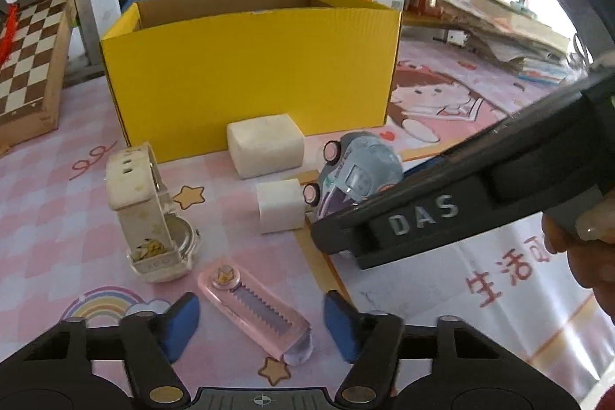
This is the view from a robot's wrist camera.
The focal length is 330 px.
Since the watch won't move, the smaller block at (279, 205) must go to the left in the image to meet it.
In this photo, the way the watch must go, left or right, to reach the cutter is right.
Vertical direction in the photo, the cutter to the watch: up.
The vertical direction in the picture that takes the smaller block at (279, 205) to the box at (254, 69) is up.
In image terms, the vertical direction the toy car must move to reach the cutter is down.
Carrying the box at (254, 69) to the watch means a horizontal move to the left in the frame.
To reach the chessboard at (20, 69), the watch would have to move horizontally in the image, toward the left.
